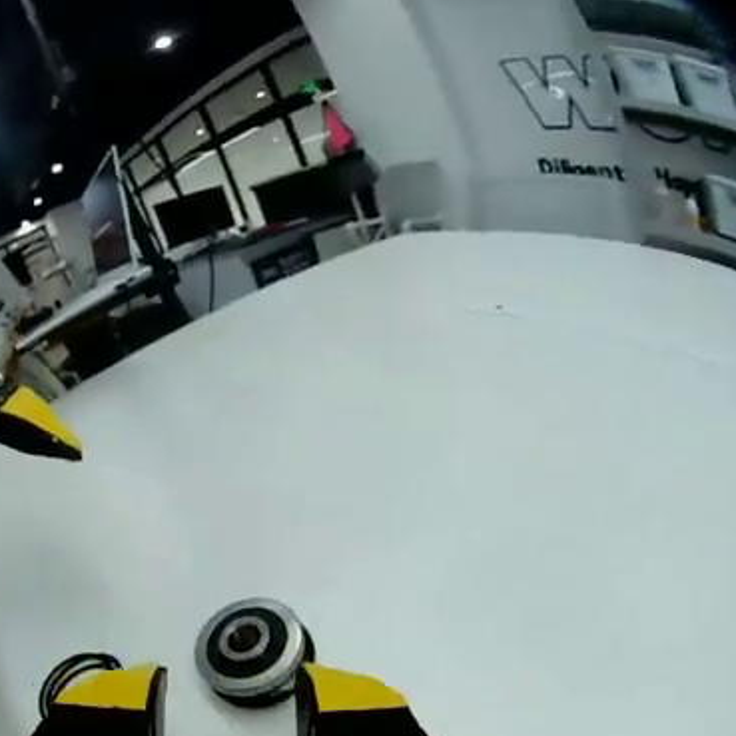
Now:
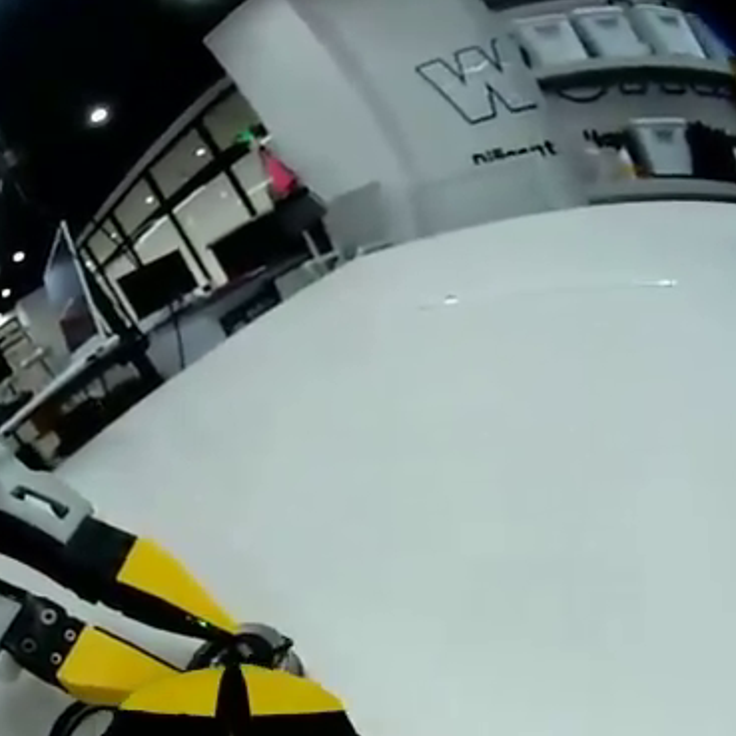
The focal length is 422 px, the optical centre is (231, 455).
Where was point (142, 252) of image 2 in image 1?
[183, 181]
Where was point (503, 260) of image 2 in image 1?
[553, 278]
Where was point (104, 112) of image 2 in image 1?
[170, 41]
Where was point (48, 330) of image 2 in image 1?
[75, 243]
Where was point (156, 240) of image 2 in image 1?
[200, 172]
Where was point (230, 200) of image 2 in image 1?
[282, 146]
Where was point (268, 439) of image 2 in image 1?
[293, 411]
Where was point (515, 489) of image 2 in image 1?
[528, 529]
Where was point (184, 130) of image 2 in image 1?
[248, 71]
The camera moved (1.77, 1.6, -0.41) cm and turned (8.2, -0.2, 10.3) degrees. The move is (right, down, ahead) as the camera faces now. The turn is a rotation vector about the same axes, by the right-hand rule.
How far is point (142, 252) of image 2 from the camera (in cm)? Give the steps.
In image 1: (183, 181)
Lens distortion: too large to triangulate
Depth ≈ 383.5 cm
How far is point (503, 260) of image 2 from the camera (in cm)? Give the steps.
In image 1: (553, 278)
Lens distortion: too large to triangulate
Depth ≈ 43.8 cm
